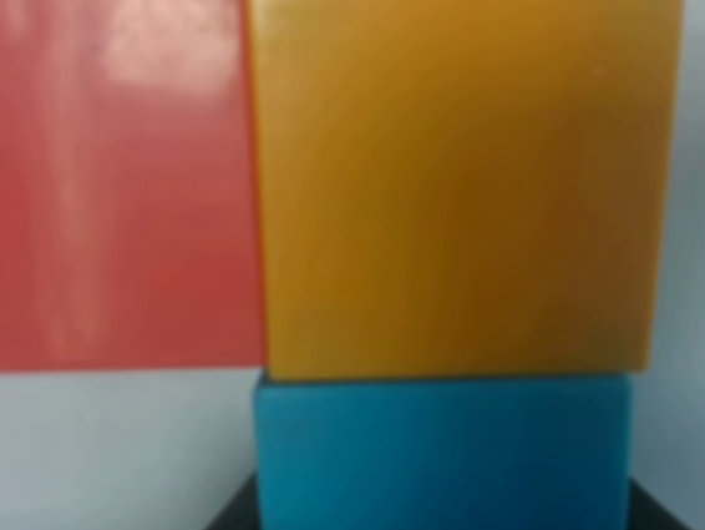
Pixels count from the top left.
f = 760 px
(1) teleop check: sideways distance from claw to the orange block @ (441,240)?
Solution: Right 0.002 m.
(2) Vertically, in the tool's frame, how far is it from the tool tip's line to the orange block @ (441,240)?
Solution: Up 0.046 m.
